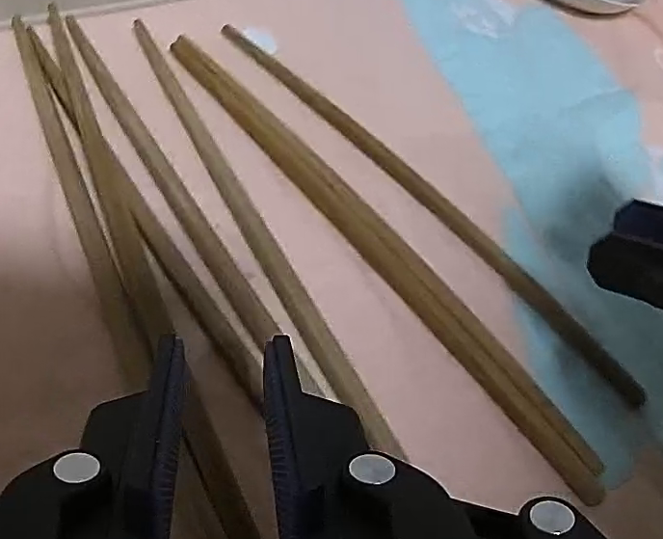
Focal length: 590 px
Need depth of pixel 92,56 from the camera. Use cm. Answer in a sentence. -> As far as I can tell, pixel 92,56 is 21.5 cm from the camera.
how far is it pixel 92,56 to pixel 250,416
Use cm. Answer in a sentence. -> A string stretched from pixel 92,56 to pixel 250,416 would measure 15.8 cm.
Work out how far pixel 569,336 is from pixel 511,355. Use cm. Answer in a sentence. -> Taking depth into account, pixel 569,336 and pixel 511,355 are 3.3 cm apart.
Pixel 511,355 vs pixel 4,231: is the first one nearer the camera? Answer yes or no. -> No
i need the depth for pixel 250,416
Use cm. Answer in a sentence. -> As far as I can tell, pixel 250,416 is 15.4 cm from the camera.
